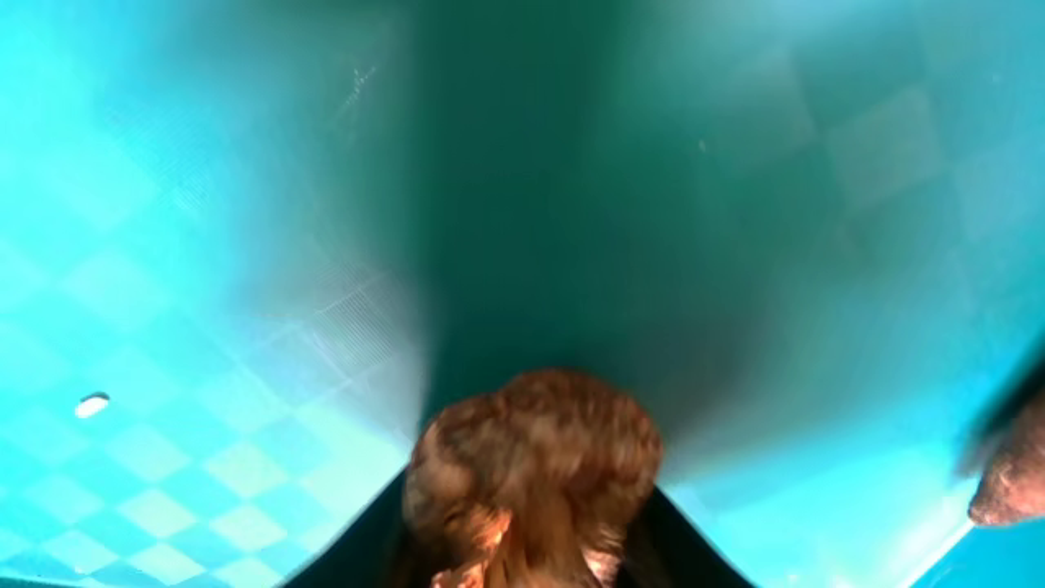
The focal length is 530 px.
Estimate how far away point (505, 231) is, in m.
0.073
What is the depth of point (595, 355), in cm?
8.3
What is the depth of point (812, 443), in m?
0.092
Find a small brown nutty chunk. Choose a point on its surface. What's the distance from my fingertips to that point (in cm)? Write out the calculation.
Where the fingertips would meet: pixel (519, 483), depth ≈ 9.5 cm
Small brown nutty chunk: pixel (531, 474), depth ≈ 7.4 cm
Forward = object depth - fingertip depth = 7.4 - 9.5 = -2.1 cm
Right of the fingertips ≈ 0.2 cm
Down from the fingertips ≈ -0.9 cm
Distance = √(forward² + right² + down²) = √((-2.1)² + 0.2² + (-0.9)²) = 2.3 cm
